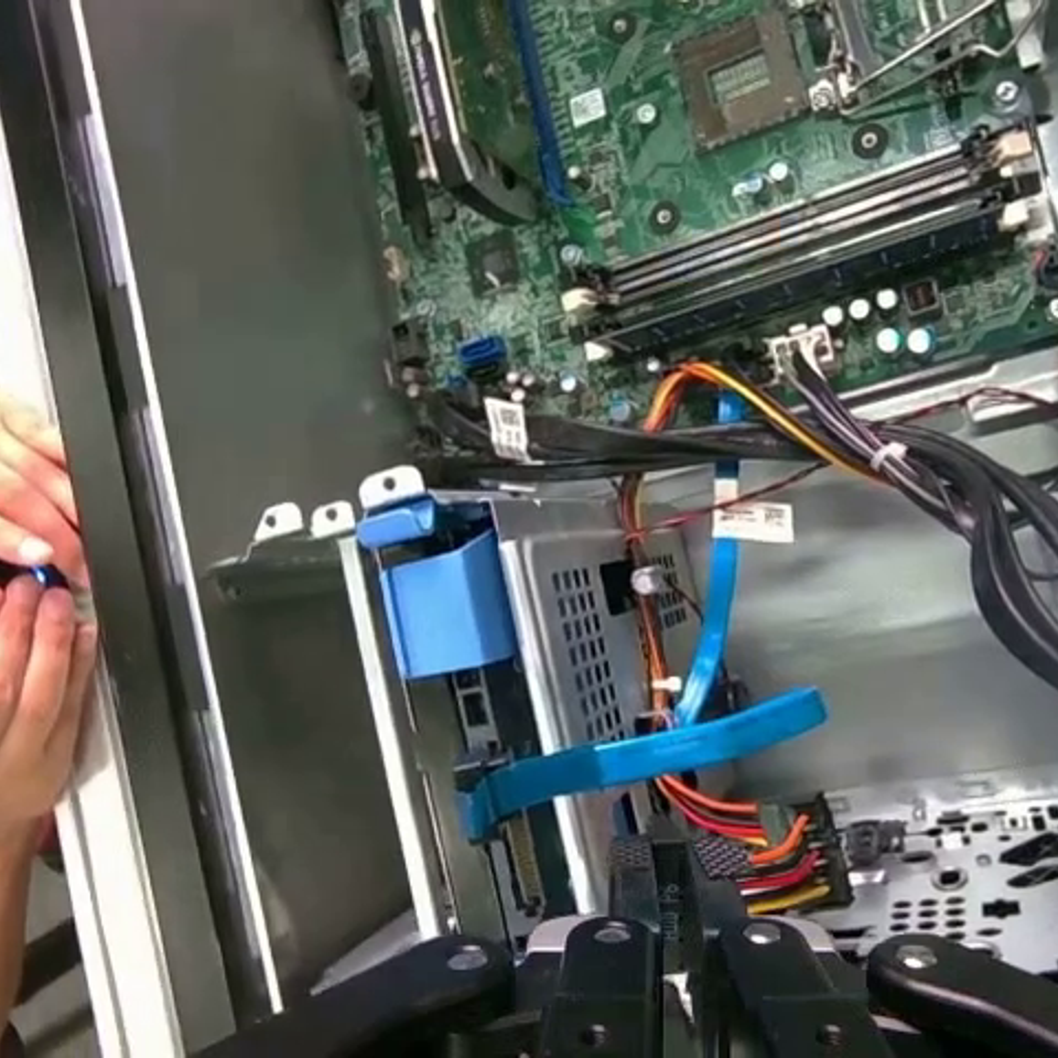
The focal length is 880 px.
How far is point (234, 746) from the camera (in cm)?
21.4
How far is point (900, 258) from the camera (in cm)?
27.6
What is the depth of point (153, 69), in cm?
25.0
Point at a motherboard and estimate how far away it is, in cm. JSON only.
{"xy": [629, 188], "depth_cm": 32.8}
